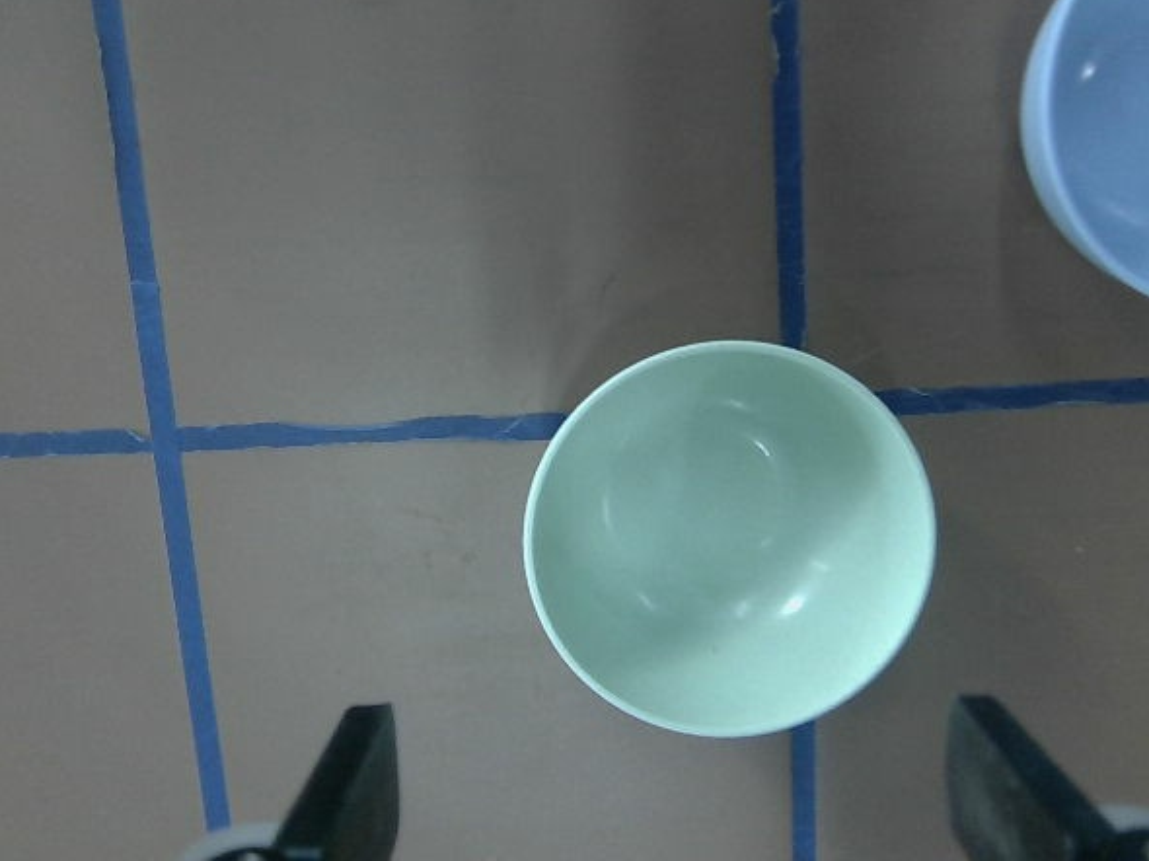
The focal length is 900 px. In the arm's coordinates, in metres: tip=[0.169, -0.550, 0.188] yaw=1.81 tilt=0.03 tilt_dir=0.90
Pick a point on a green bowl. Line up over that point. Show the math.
Green bowl: at (731, 521)
Spot straight below the gripper: (623, 488)
Error right in the image ~ 0.041 m
Error up in the image ~ -0.016 m
Image right, in the arm's axes = (cos(yaw), sin(yaw)) = (cos(1.81), sin(1.81)) = (-0.237, 0.972)
Image up, in the arm's axes = (-sin(yaw), cos(yaw)) = (-0.972, -0.237)
Move = error right * image right + error up * image up = 0.041 * (-0.237, 0.972) + (-0.016) * (-0.972, -0.237) = (0.006, 0.044) m
Goal = tip + move = (0.169, -0.550) + (0.006, 0.044) = (0.175, -0.506) m
Distance to move = sqrt(0.006**2 + 0.044**2) = 0.044 m
Lined up before the move (within 0.02 m)? 0.044 >= 0.02, so no
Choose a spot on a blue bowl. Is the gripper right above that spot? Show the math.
Blue bowl: at (1120, 71)
Spot straight below the gripper: (623, 488)
Error right in the image ~ 0.176 m
Error up in the image ~ 0.143 m
Image right, in the arm's axes = (cos(yaw), sin(yaw)) = (cos(1.81), sin(1.81)) = (-0.237, 0.972)
Image up, in the arm's axes = (-sin(yaw), cos(yaw)) = (-0.972, -0.237)
Move = error right * image right + error up * image up = 0.176 * (-0.237, 0.972) + 0.143 * (-0.972, -0.237) = (-0.181, 0.137) m
Goal = tip + move = (0.169, -0.550) + (-0.181, 0.137) = (-0.012, -0.413) m
Distance to move = sqrt((-0.181)**2 + 0.137**2) = 0.227 m
Lined up (within 0.02 m)? 0.227 >= 0.02, so no
